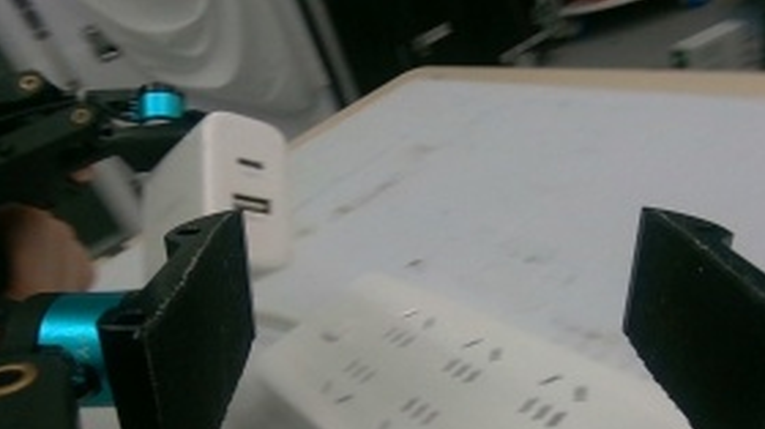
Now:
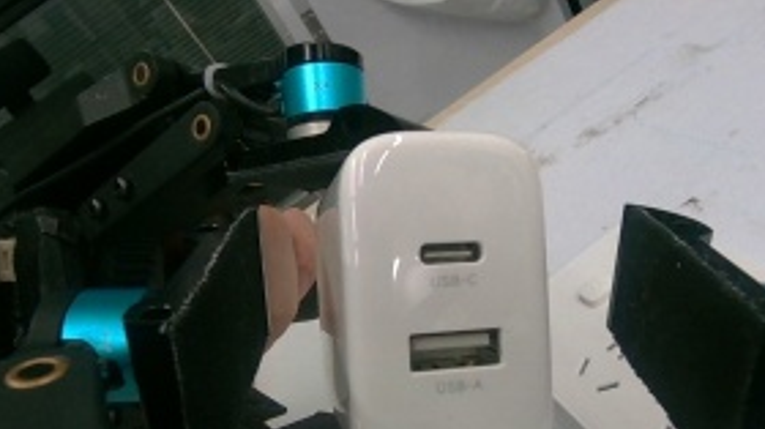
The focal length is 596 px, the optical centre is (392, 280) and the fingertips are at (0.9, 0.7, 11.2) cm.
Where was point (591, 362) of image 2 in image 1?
[333, 383]
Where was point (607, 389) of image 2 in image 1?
[344, 400]
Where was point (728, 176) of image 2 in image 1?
[439, 244]
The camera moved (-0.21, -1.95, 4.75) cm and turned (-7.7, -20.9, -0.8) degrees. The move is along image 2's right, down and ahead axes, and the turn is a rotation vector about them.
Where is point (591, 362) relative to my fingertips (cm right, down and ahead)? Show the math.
Match in image 1: (333, 383)
Lens distortion: small
Without the rotation = (333, 383) rotated by (7.7, 20.9, 0.8) degrees = (553, 304)
Parallax in y = 304 - 362 = -58 px
Pixels from centre = 304 - 280 = 24 px
Depth = (focal length × move down - pixels from centre × move ahead) / parallax = (596 × (-1.95) - 24 × 4.75) / (-58) = (-1162.2 - 114) / (-58) = -1276.2 / (-58) = 22.0 cm
Right of the camera = (x - centre x) × depth / focal length = (591 - 392) × 22.0 / 596 = 7.3 cm
Down from the camera = (y - centre y) × depth / focal length = (362 - 280) × 22.0 / 596 = 3.0 cm
Offset = (right, down, depth) - fingertips = (7.3, 3.0, 22.0) - (0.9, 0.7, 11.2) = (6.4, 2.3, 10.8) cm
Between the fingers? no
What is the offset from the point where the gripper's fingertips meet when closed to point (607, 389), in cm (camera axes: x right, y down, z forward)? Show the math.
Match in image 1: (344, 400)
Lens distortion: small
Without the rotation = (344, 400) rotated by (7.7, 20.9, 0.8) degrees = (564, 321)
Parallax in y = 321 - 389 = -68 px
Pixels from centre = 321 - 280 = 41 px
Depth = (focal length × move down - pixels from centre × move ahead) / parallax = (596 × (-1.95) - 41 × 4.75) / (-68) = (-1162.2 - 194.75) / (-68) = -1356.95 / (-68) = 20.0 cm
Right of the camera = (x - centre x) × depth / focal length = (607 - 392) × 20.0 / 596 = 7.2 cm
Down from the camera = (y - centre y) × depth / focal length = (389 - 280) × 20.0 / 596 = 3.7 cm
Offset = (right, down, depth) - fingertips = (7.2, 3.7, 20.0) - (0.9, 0.7, 11.2) = (6.3, 3.0, 8.8) cm
Between the fingers? no
